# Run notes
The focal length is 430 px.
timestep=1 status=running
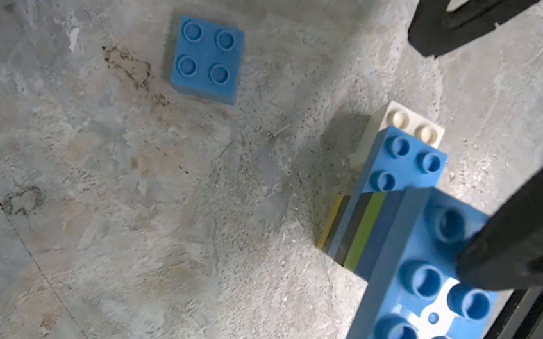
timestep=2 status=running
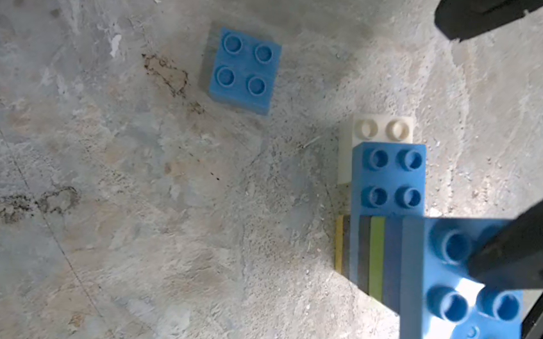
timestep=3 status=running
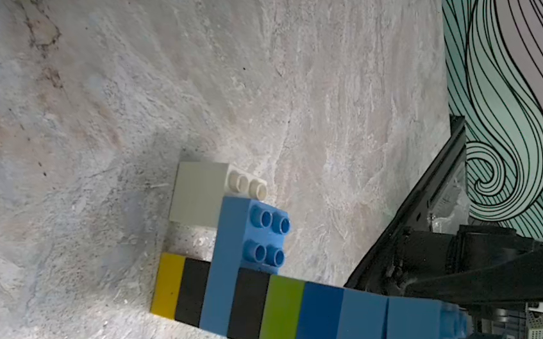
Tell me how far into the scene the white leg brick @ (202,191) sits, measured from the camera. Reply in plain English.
That's 9.5 inches.
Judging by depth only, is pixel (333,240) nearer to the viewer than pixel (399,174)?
Yes
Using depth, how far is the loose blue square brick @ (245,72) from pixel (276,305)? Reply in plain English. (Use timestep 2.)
My estimate is 4.8 inches.
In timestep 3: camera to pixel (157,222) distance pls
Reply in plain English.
Roughly 9.5 inches from the viewpoint.
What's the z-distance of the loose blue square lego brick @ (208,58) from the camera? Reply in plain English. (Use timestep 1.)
Roughly 9.1 inches.
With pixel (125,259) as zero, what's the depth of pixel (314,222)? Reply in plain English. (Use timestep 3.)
Pixel (314,222) sits 5.2 inches further back.
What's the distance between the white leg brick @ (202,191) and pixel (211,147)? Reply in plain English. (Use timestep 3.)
Best guess: 1.5 inches.
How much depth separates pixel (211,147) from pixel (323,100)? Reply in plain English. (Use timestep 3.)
That's about 3.8 inches.
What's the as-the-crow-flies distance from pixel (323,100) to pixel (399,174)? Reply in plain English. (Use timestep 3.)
~6.9 inches
